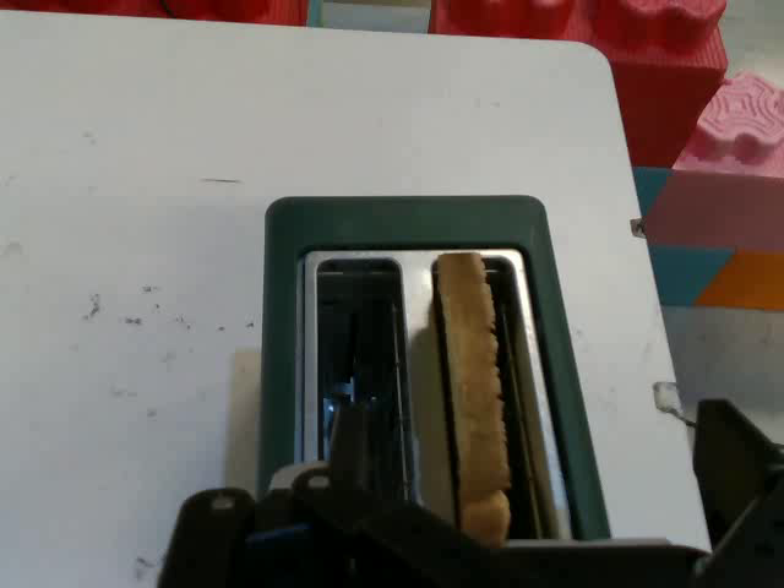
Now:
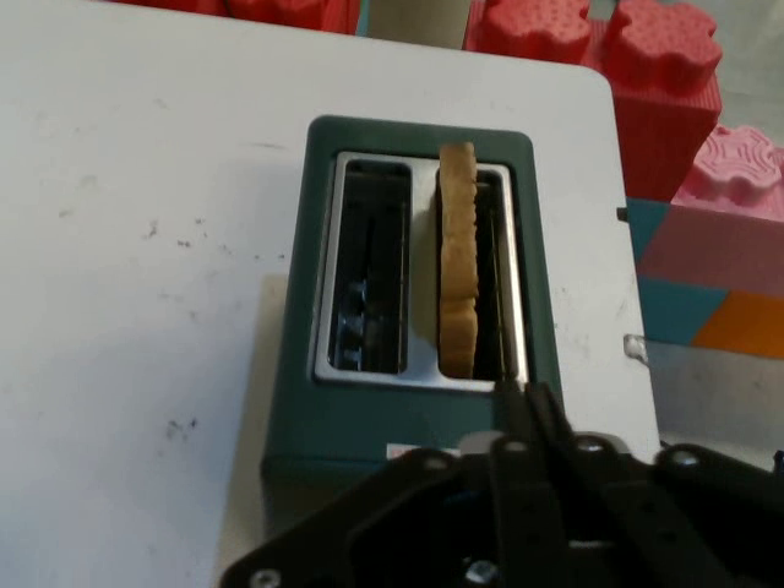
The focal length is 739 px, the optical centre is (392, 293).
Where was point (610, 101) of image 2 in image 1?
[610, 78]
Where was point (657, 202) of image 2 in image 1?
[658, 169]
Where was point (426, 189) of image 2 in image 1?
[422, 296]
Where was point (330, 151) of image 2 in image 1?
[296, 249]
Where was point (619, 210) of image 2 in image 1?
[633, 222]
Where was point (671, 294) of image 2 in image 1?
[674, 258]
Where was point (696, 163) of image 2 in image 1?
[699, 123]
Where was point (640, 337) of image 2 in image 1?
[671, 384]
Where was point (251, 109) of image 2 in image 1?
[197, 135]
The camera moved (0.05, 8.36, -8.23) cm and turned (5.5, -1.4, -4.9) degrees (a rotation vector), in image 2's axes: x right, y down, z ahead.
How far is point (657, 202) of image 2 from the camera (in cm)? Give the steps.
Same point in image 1: (658, 169)
Lens distortion: small
With the camera's turn undone = (658, 169) rotated by (-5.5, 1.4, 4.9) degrees = (682, 264)
Disparity in y = 264 - 202 = 62 px
Pixels from centre = 264 - 293 = -29 px
Depth = (focal length * move down - pixels from centre * move ahead) / disparity = (739 * 8.36 - (-29) * (-8.23)) / 62 = (6178.04 - 238.67) / 62 = 5939.37 / 62 = 95.8 cm
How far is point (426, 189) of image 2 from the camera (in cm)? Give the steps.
Same point in image 1: (422, 296)
Lens distortion: small
With the camera's turn undone = (422, 296) rotated by (-5.5, 1.4, 4.9) degrees = (437, 371)
Disparity in y = 371 - 189 = 182 px
Pixels from centre = 371 - 293 = 78 px
Depth = (focal length * move down - pixels from centre * move ahead) / disparity = (739 * 8.36 - 78 * (-8.23)) / 182 = (6178.04 - (-641.94)) / 182 = 6819.98 / 182 = 37.5 cm
